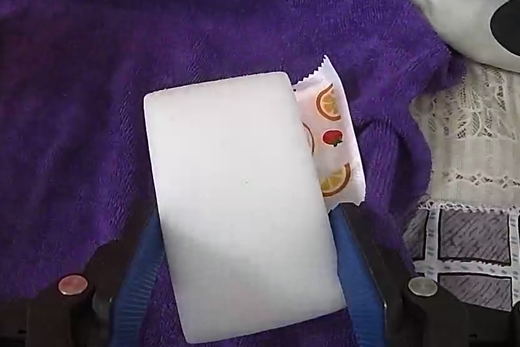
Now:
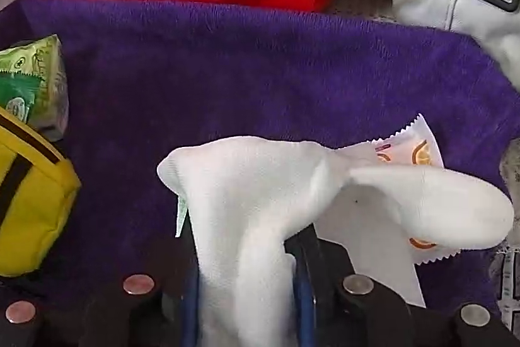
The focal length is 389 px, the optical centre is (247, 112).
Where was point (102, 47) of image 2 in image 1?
[33, 7]
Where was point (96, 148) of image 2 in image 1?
[18, 102]
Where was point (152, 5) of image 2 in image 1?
out of view
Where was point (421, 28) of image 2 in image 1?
out of view
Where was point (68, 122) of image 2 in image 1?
out of view
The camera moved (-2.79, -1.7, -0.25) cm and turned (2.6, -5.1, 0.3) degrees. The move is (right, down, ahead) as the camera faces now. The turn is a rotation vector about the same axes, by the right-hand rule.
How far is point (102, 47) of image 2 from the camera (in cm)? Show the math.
Same point in image 1: (33, 7)
Lens distortion: too large to triangulate
Estimated depth ≈ 25.1 cm
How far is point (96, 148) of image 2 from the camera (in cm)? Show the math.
Same point in image 1: (18, 102)
Lens distortion: too large to triangulate
Estimated depth ≈ 21.2 cm
